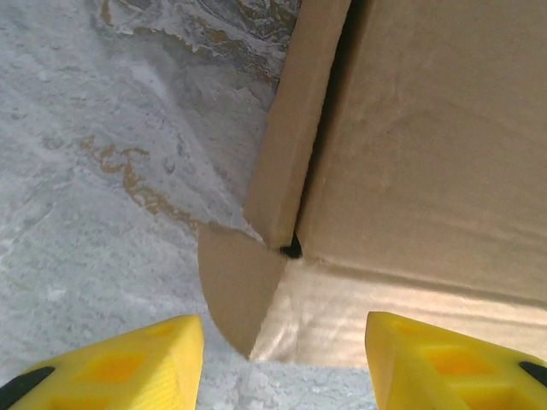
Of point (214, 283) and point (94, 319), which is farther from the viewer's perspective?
point (94, 319)

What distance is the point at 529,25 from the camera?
0.447ft

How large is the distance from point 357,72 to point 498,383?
0.314 feet

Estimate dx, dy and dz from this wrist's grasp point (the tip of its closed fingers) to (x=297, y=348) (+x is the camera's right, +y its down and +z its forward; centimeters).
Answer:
(0.7, 2.2, 4.1)

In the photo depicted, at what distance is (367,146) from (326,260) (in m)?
0.044

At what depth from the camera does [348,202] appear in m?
0.121

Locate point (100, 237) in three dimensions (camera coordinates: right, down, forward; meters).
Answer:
(-0.081, 0.014, 0.152)

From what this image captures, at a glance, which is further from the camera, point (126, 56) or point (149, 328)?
point (126, 56)

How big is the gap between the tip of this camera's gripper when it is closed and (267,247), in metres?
0.035

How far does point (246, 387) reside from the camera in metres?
0.196

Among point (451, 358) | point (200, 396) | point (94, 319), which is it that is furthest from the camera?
point (200, 396)

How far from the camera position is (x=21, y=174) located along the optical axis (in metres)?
0.137

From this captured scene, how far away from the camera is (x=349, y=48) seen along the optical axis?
114 millimetres

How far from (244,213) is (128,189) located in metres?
0.054

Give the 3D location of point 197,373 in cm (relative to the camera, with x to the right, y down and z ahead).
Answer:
(-2.1, 4.4, 8.7)

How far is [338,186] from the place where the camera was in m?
0.119

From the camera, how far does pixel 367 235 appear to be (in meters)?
0.126

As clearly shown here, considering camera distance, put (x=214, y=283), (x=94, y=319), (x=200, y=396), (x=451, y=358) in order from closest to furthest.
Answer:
(x=451, y=358) < (x=214, y=283) < (x=94, y=319) < (x=200, y=396)

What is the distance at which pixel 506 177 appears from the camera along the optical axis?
0.144 metres

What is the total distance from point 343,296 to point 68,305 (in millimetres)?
126

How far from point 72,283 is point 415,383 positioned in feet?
0.497

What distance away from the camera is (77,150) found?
14.2cm

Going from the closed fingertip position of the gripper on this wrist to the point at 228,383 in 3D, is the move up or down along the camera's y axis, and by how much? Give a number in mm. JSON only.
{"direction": "down", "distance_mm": 67}

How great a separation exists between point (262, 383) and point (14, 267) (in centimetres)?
14.3

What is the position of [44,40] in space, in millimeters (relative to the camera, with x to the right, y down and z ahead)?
(-91, -65, 130)

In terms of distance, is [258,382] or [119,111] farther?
[258,382]

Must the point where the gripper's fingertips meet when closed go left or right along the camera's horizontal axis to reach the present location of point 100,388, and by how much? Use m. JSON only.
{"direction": "left", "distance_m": 0.032}
